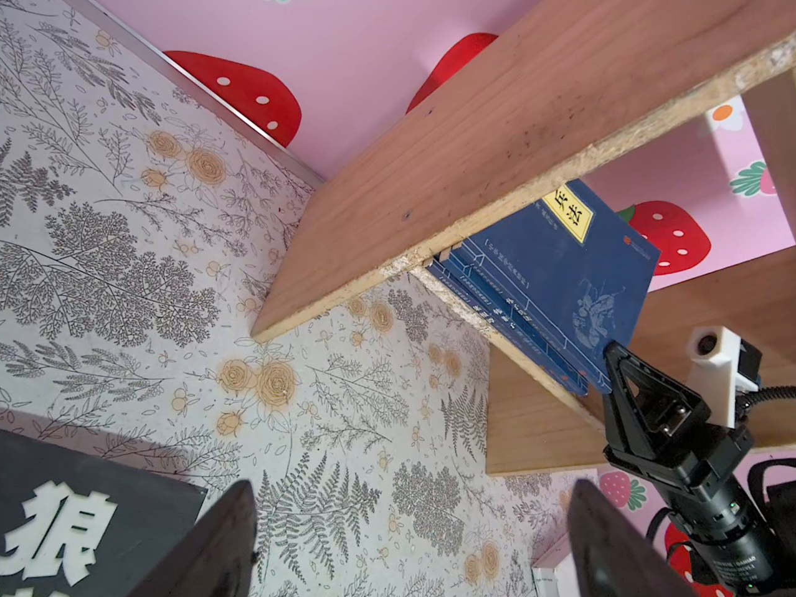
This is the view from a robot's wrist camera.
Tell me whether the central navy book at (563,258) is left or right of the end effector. Right
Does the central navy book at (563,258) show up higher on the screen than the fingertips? Yes
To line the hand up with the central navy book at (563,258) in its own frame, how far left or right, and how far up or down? Right 4.8 in, then down 2.3 in
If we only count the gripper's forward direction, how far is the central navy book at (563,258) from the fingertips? 9.3 in
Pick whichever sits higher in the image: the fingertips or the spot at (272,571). The fingertips
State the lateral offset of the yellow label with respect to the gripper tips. Right 4.9 in
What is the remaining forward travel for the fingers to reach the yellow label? 10.4 in
